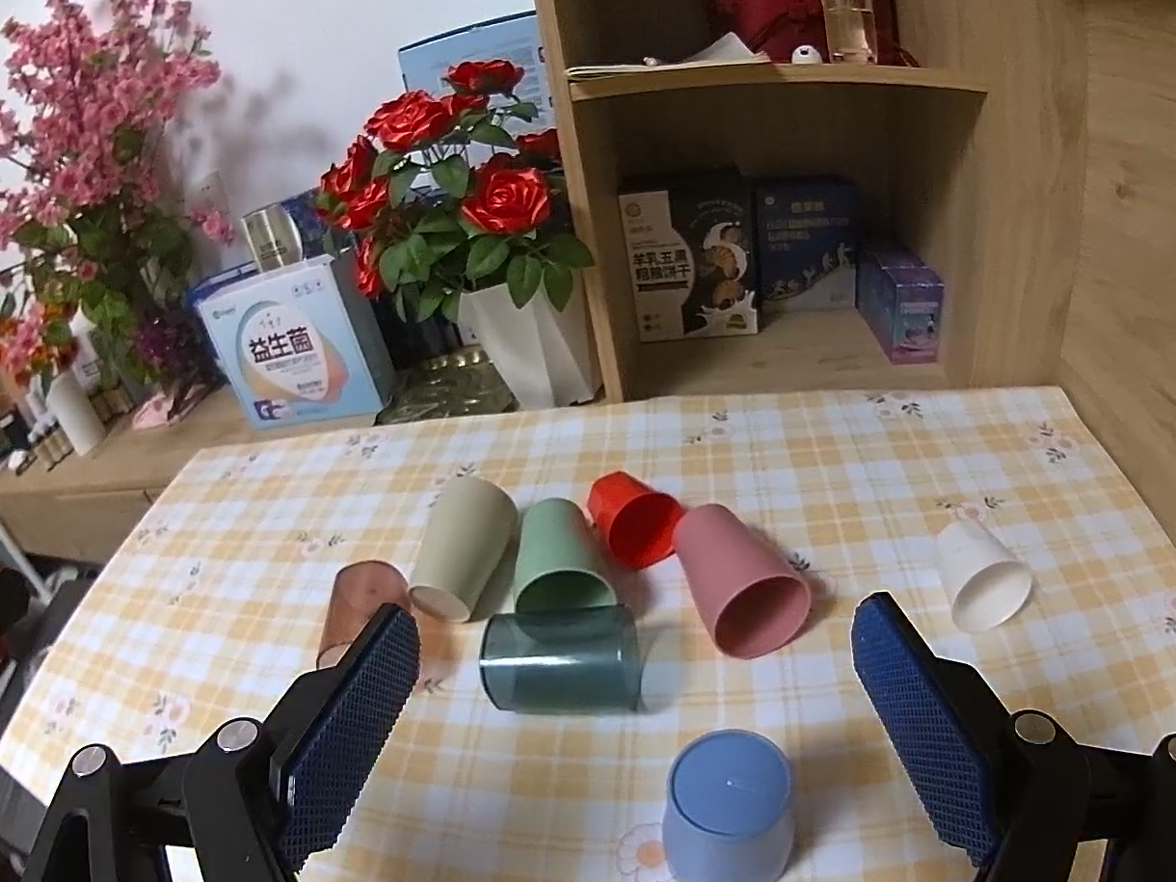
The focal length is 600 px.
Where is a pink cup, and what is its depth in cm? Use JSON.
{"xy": [728, 590], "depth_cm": 36.4}
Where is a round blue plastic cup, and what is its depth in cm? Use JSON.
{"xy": [728, 825], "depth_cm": 20.8}
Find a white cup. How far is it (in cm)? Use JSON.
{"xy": [985, 581], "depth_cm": 37.5}
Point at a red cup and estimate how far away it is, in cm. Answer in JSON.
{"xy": [631, 516], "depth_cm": 47.0}
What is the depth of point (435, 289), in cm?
60.9
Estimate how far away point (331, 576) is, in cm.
51.3
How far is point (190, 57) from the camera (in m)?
0.605
